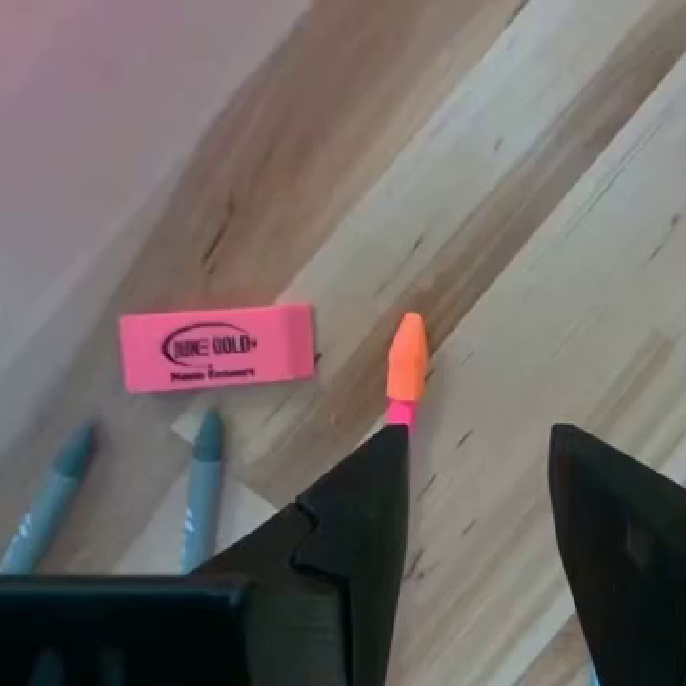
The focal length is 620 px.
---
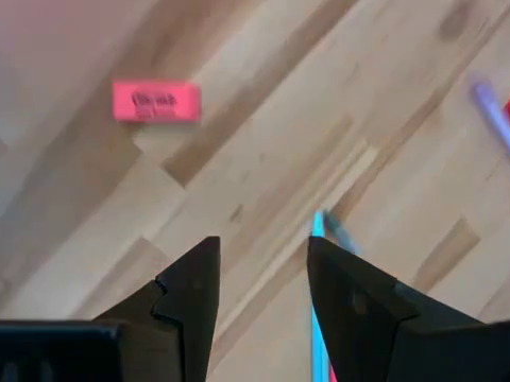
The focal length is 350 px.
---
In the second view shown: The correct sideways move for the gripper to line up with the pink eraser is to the left.
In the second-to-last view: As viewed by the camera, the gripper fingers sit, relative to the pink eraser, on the right.
